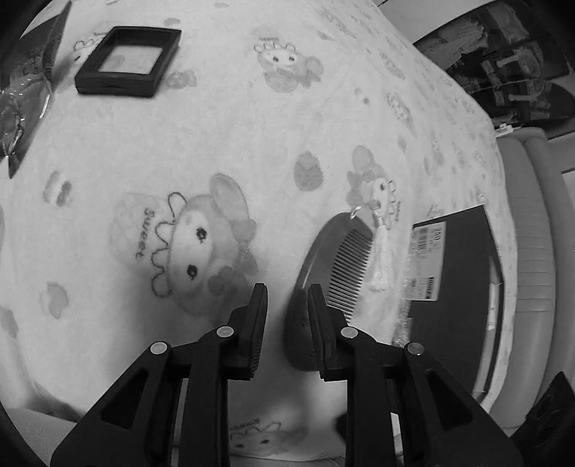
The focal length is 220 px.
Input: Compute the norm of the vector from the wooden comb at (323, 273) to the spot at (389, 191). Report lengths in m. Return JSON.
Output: {"value_m": 0.119}
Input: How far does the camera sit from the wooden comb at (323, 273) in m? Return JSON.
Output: {"value_m": 0.147}
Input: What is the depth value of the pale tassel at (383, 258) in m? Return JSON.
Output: {"value_m": 0.183}
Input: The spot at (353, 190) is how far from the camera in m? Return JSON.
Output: {"value_m": 0.176}
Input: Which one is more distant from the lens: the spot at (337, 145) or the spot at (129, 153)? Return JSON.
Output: {"value": "spot at (337, 145)"}
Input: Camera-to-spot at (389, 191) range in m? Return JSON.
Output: {"value_m": 0.203}
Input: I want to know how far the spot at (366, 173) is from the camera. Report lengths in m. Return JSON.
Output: {"value_m": 0.188}
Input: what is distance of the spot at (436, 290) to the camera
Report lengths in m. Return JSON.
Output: {"value_m": 0.186}
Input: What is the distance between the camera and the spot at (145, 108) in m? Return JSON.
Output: {"value_m": 0.104}
